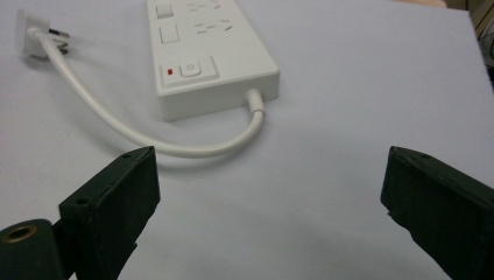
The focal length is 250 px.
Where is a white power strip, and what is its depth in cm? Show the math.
Position in the image: (214, 63)
Opposite edges: (154, 61), (264, 49)
Span in pixels = sqrt((264 - 154)^2 + (61 - 49)^2) = 111 px
Actual span ≈ 8.3 cm
Distance from the camera = focal length * actual span / span in pixels = 250 * 8.3 / 111 = 18.7 cm
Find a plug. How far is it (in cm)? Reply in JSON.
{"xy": [32, 23], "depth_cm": 20.6}
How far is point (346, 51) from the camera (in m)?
0.236
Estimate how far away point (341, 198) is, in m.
0.141
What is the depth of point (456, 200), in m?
0.066
